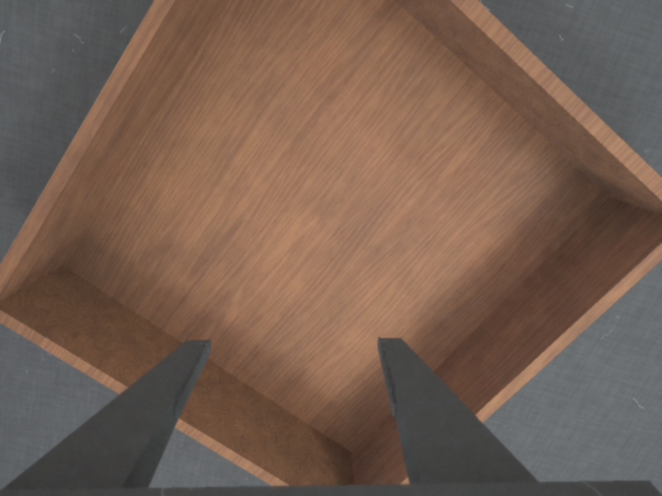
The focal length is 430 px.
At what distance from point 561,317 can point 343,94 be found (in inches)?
7.60

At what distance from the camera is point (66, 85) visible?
0.280 metres

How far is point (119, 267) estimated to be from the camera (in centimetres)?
31.6

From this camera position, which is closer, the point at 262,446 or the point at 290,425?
the point at 262,446

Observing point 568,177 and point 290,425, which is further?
point 290,425

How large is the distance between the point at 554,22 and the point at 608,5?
0.032m

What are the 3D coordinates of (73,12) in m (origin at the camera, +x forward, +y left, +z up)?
(0.267, 0.158, 0.145)

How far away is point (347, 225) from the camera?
12.00 inches

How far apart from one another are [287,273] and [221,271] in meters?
0.047

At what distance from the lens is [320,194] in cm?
29.8

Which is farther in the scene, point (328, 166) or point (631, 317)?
point (631, 317)

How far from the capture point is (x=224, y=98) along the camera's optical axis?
0.916ft

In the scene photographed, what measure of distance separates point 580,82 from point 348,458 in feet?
1.064

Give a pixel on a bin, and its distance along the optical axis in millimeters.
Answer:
(329,222), 304 millimeters

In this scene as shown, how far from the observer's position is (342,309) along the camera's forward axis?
0.325 m

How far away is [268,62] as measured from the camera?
272 mm

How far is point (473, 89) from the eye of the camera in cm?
27.6

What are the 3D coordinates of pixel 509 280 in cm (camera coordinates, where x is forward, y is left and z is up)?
(31.7, -13.0, -2.4)
